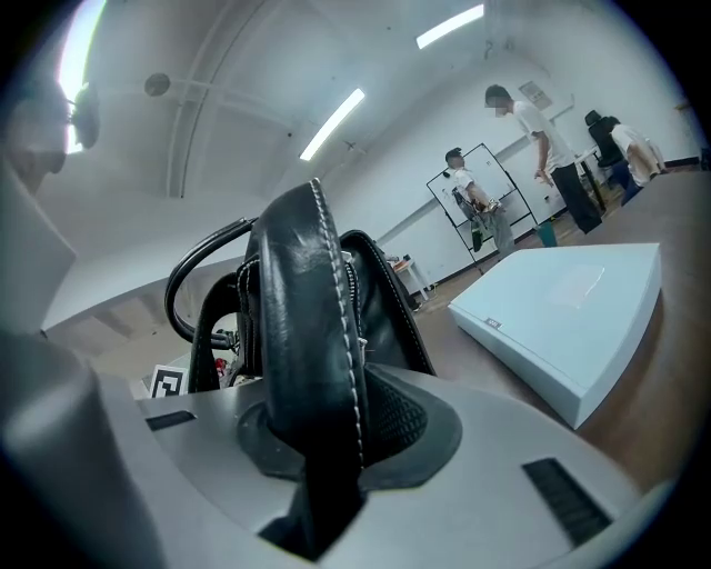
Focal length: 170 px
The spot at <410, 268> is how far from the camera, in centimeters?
298.2 cm
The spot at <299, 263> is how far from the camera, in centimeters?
9.3 cm
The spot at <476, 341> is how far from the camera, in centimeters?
26.9 cm
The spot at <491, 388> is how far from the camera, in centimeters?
16.4 cm
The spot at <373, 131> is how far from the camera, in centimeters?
250.4 cm
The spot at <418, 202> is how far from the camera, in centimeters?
279.3 cm
